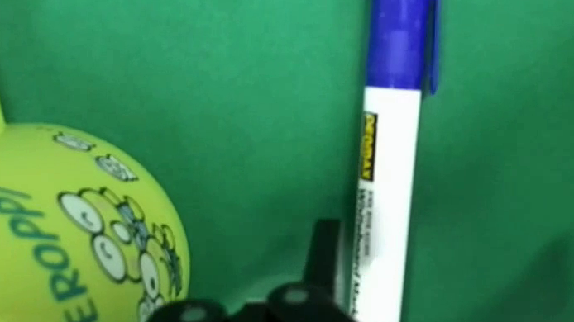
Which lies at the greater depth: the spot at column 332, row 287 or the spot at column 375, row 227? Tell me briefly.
My answer is the spot at column 375, row 227.
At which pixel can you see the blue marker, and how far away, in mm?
column 387, row 142, 163 mm
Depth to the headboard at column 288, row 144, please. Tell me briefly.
I can't tell, because I don't see any headboard.
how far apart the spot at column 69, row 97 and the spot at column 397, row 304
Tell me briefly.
roughly 109 mm
